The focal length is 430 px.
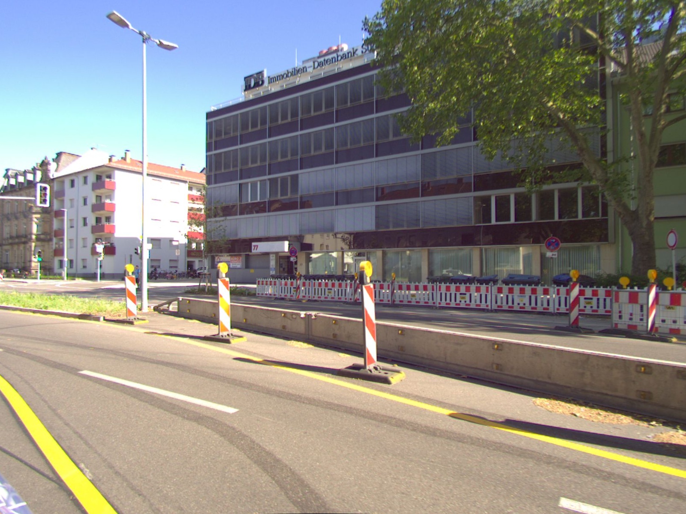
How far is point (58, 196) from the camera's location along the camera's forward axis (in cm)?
5980

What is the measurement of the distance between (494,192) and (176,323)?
22546 mm

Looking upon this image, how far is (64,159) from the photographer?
63.8 m

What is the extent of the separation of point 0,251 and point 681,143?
89.7 metres

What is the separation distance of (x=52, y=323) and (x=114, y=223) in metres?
48.4

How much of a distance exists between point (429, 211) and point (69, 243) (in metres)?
52.6

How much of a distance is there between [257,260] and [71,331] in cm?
3020

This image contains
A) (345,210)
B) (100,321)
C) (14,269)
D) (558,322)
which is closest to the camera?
(100,321)

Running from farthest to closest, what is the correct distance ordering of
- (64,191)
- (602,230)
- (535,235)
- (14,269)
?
(14,269)
(64,191)
(535,235)
(602,230)

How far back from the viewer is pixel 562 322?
13.4 m

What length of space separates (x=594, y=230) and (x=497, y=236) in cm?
522

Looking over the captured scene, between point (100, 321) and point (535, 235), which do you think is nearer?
point (100, 321)

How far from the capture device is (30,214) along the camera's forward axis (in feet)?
196

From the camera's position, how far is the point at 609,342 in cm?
849

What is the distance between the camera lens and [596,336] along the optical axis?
32.4ft

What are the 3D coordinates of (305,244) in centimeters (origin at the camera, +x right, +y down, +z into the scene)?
(-314, -102, 3574)

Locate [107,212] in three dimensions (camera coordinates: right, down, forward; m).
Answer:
(-30.05, -5.52, 53.27)

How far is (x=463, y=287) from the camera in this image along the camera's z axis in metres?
17.7

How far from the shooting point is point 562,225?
25.8 m

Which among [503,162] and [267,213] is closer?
[503,162]

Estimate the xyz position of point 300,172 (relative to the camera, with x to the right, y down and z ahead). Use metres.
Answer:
(-3.60, -6.91, 35.86)

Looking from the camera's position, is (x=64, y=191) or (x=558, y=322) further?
(x=64, y=191)

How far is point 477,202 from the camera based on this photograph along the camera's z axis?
2896 centimetres
